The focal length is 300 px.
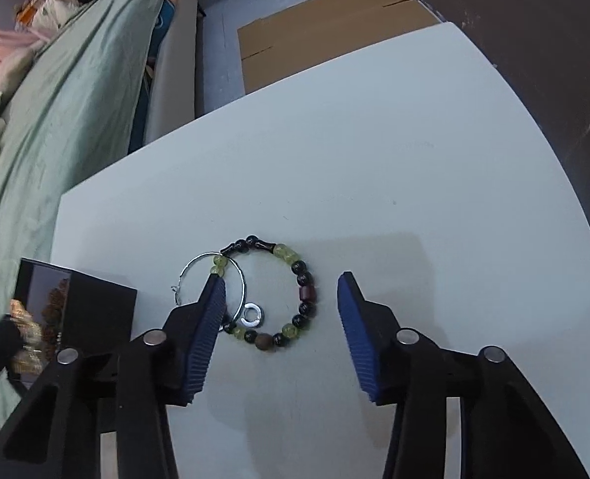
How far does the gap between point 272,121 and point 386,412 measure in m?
0.197

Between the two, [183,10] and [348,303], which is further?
[183,10]

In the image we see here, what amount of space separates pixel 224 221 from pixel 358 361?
0.445 feet

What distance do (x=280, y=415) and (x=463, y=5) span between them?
0.933 m

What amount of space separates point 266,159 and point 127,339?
166 mm

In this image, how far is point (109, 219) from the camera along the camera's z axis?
240 mm

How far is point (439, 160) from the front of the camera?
154 mm

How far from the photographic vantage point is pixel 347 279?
113 millimetres

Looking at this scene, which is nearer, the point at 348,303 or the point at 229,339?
the point at 348,303

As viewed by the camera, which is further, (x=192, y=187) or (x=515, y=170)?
(x=192, y=187)

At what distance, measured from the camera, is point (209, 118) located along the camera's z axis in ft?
0.757

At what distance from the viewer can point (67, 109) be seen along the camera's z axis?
0.397 metres

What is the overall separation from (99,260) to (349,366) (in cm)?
22.3

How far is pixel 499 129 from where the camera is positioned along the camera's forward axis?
14.2 centimetres

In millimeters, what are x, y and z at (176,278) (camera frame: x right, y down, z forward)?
(-81, 28, 196)

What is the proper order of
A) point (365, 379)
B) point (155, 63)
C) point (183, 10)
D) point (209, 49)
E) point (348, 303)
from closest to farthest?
point (365, 379) < point (348, 303) < point (155, 63) < point (183, 10) < point (209, 49)

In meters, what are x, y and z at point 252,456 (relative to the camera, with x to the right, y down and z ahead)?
(-0.022, 0.128, 0.143)

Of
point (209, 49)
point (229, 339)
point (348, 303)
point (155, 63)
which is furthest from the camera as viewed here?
point (209, 49)

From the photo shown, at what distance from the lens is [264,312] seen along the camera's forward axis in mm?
168

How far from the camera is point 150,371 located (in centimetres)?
6.6

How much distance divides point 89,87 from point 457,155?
573mm

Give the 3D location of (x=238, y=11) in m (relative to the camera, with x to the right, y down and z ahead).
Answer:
(-0.252, -1.045, 1.090)

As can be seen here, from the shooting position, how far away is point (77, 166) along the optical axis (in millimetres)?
343
